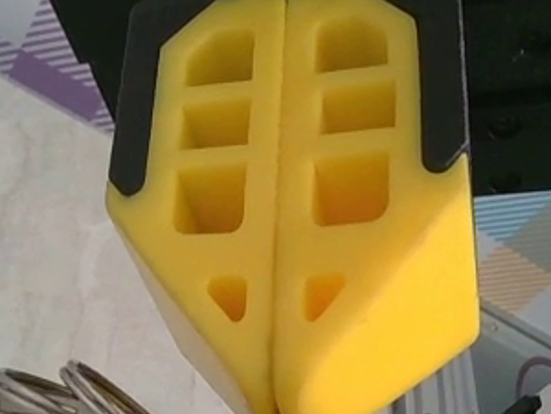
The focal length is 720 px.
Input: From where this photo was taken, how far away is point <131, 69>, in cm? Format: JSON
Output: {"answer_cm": 11.1}
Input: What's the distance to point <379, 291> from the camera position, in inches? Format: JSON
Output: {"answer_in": 3.3}
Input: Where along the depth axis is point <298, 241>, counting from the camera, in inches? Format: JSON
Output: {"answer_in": 3.6}
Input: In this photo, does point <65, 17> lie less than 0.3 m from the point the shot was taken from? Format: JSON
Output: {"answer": true}
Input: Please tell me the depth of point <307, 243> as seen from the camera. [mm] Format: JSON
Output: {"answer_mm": 90}
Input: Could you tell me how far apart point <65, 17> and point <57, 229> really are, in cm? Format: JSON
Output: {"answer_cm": 43.6}
